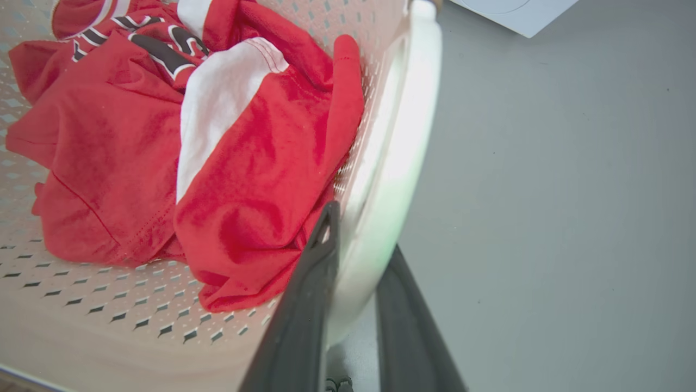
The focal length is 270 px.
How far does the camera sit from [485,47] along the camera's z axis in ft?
1.56

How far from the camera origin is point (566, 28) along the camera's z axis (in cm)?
49.3

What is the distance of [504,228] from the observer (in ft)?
1.45

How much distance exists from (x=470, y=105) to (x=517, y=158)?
0.411 ft

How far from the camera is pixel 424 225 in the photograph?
1.397ft

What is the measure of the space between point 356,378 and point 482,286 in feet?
0.77

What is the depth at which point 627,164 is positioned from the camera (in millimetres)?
480

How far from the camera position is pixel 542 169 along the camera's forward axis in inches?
18.21

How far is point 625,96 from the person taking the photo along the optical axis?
0.49m

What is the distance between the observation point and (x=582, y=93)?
0.48m

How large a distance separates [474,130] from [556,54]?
23.5 centimetres

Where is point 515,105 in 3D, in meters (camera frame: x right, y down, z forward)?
(0.304, -0.155, 0.470)

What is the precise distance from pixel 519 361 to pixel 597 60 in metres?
0.57

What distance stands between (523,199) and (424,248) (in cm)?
19.9

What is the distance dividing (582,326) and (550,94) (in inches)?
16.10

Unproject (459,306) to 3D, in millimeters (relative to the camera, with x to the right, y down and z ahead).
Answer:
(177, 177, 409)

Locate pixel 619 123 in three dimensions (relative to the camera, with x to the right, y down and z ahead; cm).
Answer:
(52.6, -13.2, 48.7)

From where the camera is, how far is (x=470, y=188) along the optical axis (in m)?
0.44
